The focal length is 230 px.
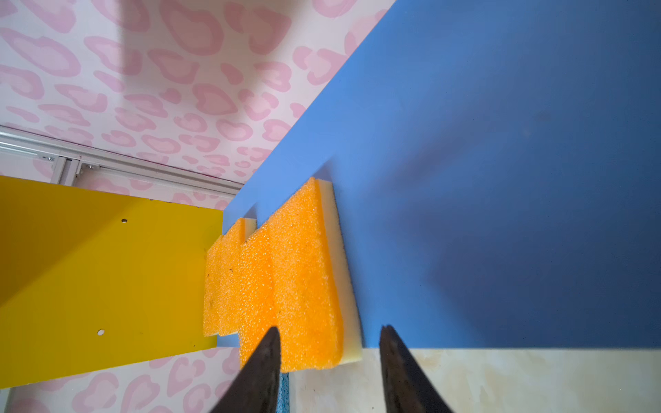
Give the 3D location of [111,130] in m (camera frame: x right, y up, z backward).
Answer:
(-0.439, 0.145, -0.467)

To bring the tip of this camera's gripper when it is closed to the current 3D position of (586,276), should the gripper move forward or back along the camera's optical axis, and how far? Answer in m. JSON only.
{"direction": "back", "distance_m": 0.018}

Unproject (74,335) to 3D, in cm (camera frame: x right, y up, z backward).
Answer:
(-27.8, -13.0, -25.2)

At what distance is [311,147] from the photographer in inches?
8.55

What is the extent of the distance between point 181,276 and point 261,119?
30.1 cm

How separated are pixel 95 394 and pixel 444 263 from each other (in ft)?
2.259

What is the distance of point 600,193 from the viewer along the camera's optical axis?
76mm

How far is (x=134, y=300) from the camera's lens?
29.3 cm

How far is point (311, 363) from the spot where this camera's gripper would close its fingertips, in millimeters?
66

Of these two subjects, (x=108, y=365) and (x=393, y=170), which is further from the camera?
(x=108, y=365)

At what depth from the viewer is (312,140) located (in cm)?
21.7

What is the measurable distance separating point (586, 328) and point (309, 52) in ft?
1.260

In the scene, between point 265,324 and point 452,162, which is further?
point 265,324

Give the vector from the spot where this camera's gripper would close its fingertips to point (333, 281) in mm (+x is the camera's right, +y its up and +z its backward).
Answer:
(4, 7, -50)

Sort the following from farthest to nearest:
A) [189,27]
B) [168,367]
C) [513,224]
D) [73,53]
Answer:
[168,367], [73,53], [189,27], [513,224]

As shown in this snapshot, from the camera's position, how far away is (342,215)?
17.1 centimetres

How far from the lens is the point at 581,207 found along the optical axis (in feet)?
0.261

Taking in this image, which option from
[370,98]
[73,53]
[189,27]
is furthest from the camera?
[73,53]

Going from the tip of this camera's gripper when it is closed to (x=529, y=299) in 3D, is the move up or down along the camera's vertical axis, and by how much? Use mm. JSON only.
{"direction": "up", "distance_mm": 18}

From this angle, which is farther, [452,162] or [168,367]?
[168,367]

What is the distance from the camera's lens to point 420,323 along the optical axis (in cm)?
11.5

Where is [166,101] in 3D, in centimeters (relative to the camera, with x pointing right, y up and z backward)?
(-29.0, 17.7, -41.2)

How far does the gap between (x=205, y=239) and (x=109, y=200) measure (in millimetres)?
129

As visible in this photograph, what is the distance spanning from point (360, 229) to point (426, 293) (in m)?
0.055

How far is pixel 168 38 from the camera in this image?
31.4 cm

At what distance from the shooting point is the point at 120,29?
0.303m
